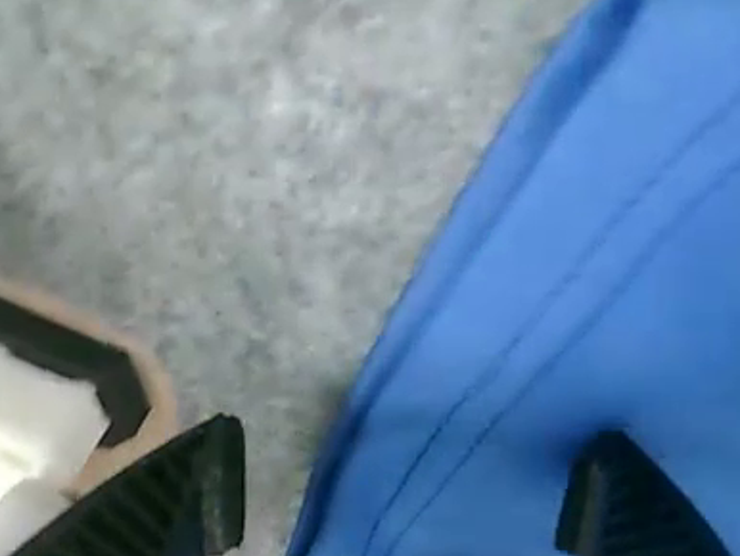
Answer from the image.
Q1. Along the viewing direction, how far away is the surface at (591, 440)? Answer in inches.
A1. Approx. 4.9 in

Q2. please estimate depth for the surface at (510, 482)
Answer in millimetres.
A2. Approx. 134 mm

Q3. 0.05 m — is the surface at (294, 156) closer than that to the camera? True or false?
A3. False

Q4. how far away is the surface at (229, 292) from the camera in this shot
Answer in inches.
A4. Approx. 4.9 in

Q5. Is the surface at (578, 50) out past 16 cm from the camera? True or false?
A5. False

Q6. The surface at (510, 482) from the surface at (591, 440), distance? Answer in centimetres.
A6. Approx. 1.6 cm

